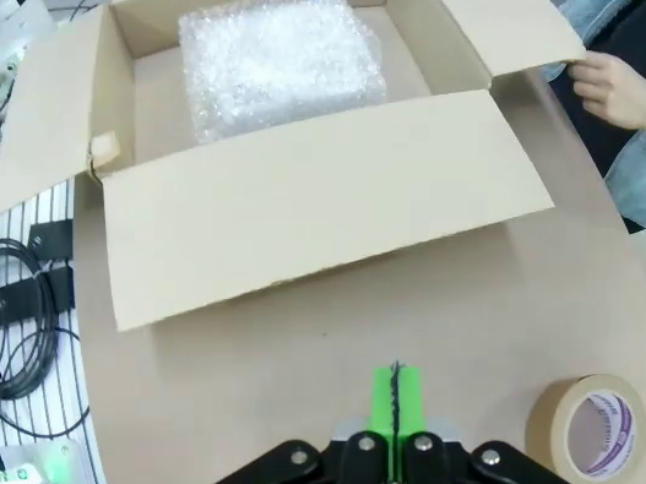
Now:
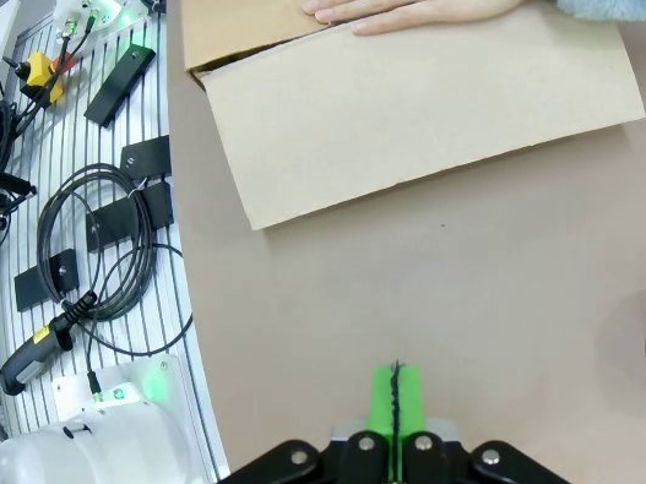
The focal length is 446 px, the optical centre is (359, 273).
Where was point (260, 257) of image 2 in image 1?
[154, 358]
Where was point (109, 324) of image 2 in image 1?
[13, 403]
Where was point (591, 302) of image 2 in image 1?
[470, 403]
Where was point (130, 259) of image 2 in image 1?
[34, 340]
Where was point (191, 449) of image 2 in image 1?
out of view
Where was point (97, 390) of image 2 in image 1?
[1, 468]
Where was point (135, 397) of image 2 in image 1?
[38, 479]
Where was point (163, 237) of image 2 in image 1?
[65, 322]
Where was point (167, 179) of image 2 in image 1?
[70, 264]
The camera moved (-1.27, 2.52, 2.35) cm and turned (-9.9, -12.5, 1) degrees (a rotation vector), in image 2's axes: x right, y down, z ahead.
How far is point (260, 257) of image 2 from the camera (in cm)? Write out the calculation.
Same point in image 1: (154, 358)
Lens distortion: too large to triangulate
Estimated depth ~ 38.5 cm
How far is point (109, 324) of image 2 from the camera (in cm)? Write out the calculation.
Same point in image 1: (13, 403)
Lens distortion: too large to triangulate
Estimated depth ~ 55.1 cm
